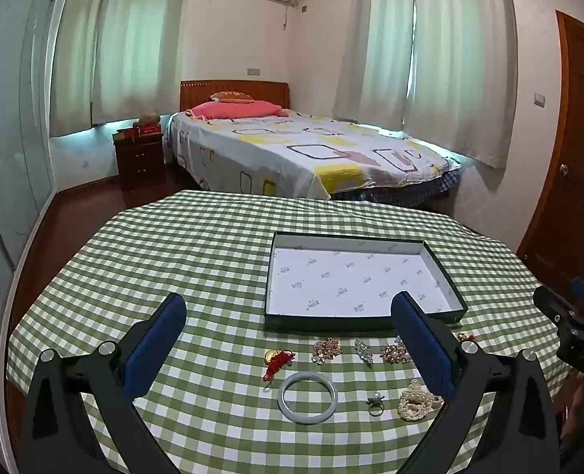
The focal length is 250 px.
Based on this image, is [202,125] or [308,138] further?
[202,125]

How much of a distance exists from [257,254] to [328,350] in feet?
0.79

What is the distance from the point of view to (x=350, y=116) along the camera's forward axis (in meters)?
2.10

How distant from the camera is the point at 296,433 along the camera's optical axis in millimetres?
204

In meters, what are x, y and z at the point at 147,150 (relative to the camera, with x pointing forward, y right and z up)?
(1.817, -1.267, 0.747)

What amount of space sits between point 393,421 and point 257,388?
0.553 ft

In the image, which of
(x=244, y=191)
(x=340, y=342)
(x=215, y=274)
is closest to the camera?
(x=340, y=342)

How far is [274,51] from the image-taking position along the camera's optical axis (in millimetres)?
2398

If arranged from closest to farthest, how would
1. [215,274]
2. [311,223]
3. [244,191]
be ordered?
1. [215,274]
2. [311,223]
3. [244,191]

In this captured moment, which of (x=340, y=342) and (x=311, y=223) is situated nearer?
(x=340, y=342)

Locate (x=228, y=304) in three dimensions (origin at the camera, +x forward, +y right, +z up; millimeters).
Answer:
(364, -97, -105)

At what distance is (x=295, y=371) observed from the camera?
0.912 feet

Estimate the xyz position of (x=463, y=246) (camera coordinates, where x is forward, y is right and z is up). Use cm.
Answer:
(56.0, 46.6, -3.2)

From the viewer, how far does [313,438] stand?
198 millimetres

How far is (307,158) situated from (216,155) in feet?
2.08

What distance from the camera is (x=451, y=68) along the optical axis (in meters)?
1.20

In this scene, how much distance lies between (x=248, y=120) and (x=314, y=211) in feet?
5.23

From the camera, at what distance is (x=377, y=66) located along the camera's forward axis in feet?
5.46

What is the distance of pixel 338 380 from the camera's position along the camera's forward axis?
268mm

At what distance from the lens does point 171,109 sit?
6.483 feet

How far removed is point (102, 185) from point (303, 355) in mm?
2592

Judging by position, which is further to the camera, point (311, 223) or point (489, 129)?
point (489, 129)

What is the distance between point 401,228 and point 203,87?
2.46 m
